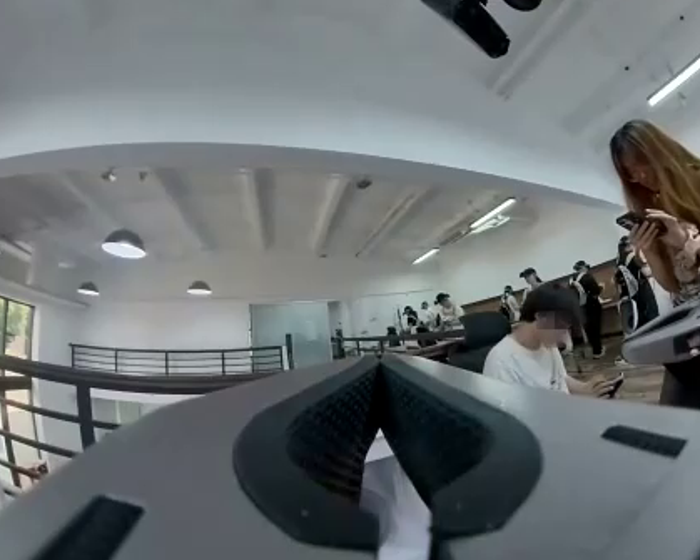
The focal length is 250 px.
Say how much deeper the point at (513, 102) sits than the point at (493, 184). Use m. No need to be exact. Leave out the unit. 0.4
Between the point at (577, 161) and the point at (520, 142), how far is it, in m? No need to be exact. Leave out the unit. 1.3
From where this photo was taken, how far away is the point at (520, 142), in m? No need to be exact. Leave out the unit. 2.0
